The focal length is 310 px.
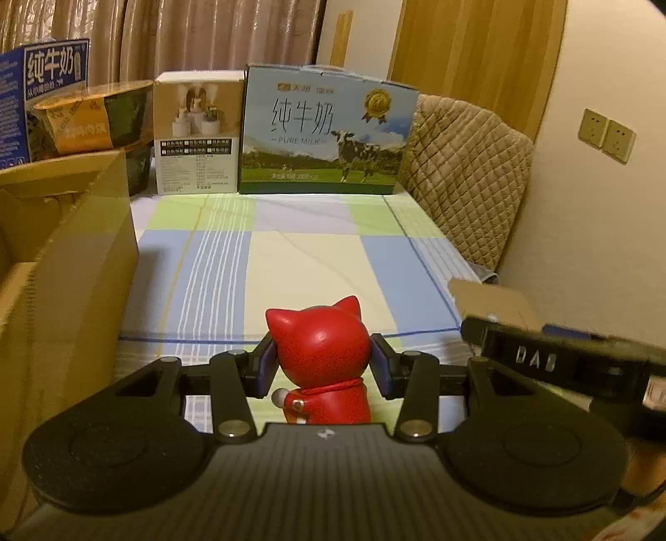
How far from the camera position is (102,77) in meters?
0.931

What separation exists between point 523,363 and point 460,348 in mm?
169

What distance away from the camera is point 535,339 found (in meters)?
0.122

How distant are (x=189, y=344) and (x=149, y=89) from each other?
35.4 centimetres

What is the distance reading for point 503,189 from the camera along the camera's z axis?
694 mm

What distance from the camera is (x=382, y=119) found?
1.492ft

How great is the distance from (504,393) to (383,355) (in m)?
0.052

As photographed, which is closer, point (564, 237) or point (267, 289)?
point (267, 289)

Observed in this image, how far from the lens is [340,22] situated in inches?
30.21

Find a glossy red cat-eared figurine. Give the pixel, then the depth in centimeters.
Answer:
(323, 358), 12.7 centimeters

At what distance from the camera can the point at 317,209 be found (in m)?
0.463

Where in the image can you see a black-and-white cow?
(351, 150)

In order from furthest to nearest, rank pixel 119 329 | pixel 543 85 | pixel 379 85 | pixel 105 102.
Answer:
pixel 543 85 → pixel 379 85 → pixel 105 102 → pixel 119 329

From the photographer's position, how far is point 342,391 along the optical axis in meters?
0.131

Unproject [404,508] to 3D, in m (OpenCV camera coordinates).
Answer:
(0.013, 0.040, 0.038)

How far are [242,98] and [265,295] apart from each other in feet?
0.916

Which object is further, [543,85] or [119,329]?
[543,85]

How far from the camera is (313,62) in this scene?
114.9cm

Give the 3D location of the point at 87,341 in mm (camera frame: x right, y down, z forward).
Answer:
(-161, 53, 159)

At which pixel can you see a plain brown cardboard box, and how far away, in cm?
[75,266], 15.0 cm
